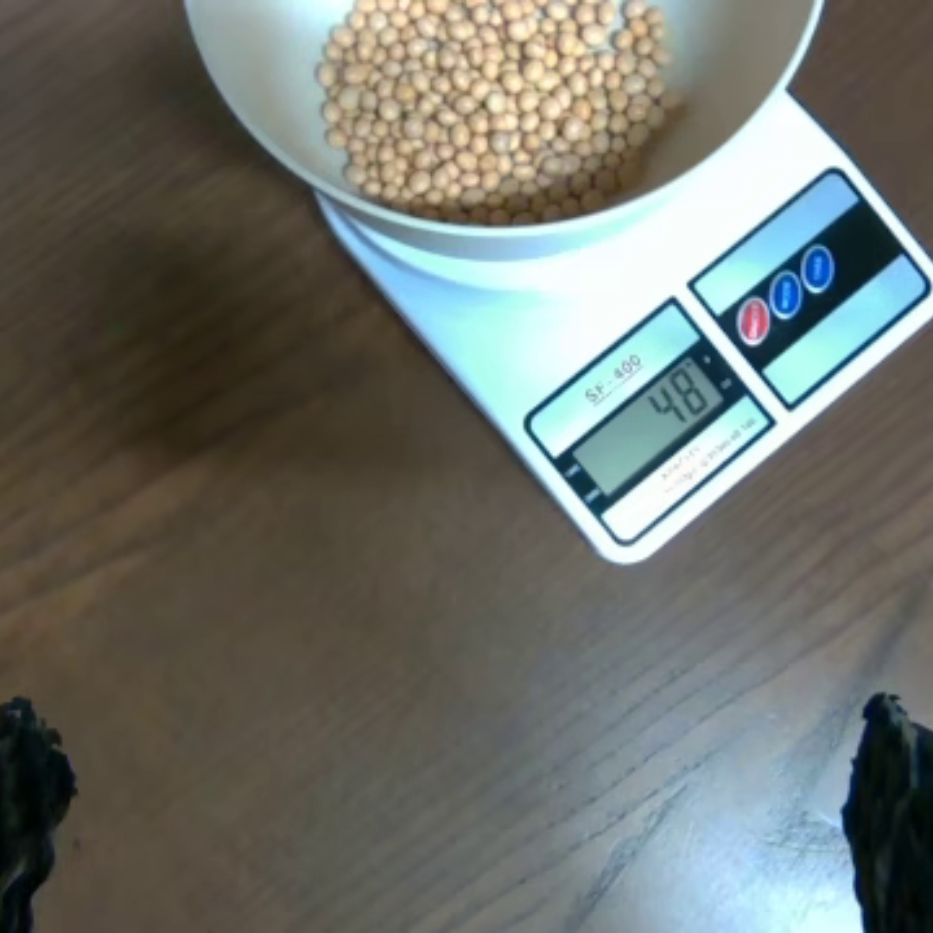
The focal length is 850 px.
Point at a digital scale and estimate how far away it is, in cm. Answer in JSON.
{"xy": [649, 351], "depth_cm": 28.6}
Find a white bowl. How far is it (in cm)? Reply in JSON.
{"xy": [711, 76], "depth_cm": 25.5}
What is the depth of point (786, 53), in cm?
21.4
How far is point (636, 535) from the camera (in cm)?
28.6
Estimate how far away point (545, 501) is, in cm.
30.2
